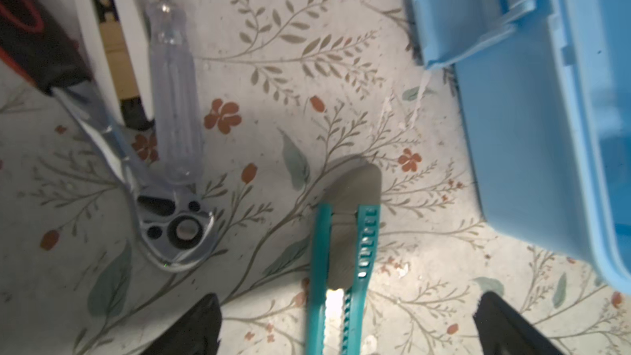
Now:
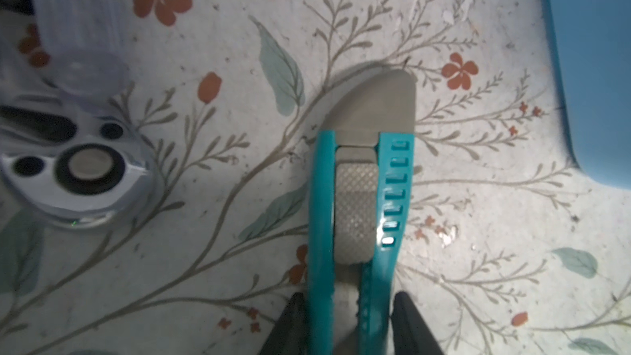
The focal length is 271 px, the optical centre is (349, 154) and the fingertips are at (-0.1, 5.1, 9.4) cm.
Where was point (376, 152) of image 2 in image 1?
[356, 217]
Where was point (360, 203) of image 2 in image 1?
[345, 250]
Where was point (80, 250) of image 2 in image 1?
[155, 284]
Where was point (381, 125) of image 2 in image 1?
[359, 200]
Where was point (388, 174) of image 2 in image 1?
[363, 230]
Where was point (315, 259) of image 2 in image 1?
[314, 289]
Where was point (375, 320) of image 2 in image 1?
[353, 330]
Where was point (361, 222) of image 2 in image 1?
[345, 262]
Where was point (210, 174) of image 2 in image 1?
[246, 230]
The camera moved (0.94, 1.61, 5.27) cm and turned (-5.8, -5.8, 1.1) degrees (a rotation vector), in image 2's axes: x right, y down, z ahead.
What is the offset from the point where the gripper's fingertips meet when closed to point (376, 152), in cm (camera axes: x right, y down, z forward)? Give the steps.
In image 1: (356, 217)
Lens distortion: small, but non-square pixels can throw off triangulation
Depth ≈ 8.6 cm
Right of the camera = (x - centre x) · depth / focal length = (376 - 349) · 8.6 / 271 = 0.9 cm
Down from the camera = (y - centre y) · depth / focal length = (152 - 154) · 8.6 / 271 = -0.1 cm
Offset = (right, down, depth) - fingertips = (0.9, -0.1, 8.6) - (-0.1, 5.1, 9.4) = (1.0, -5.2, -0.8) cm
Would the fingertips close on that exact spot? no
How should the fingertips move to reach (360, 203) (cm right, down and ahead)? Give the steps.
In image 1: (345, 250)
Lens distortion: small, but non-square pixels can throw off triangulation
Depth ≈ 8.3 cm
Right of the camera = (x - centre x) · depth / focal length = (360 - 349) · 8.3 / 271 = 0.3 cm
Down from the camera = (y - centre y) · depth / focal length = (203 - 154) · 8.3 / 271 = 1.5 cm
Offset = (right, down, depth) - fingertips = (0.3, 1.5, 8.3) - (-0.1, 5.1, 9.4) = (0.4, -3.6, -1.1) cm
Would the fingertips close on that exact spot? no
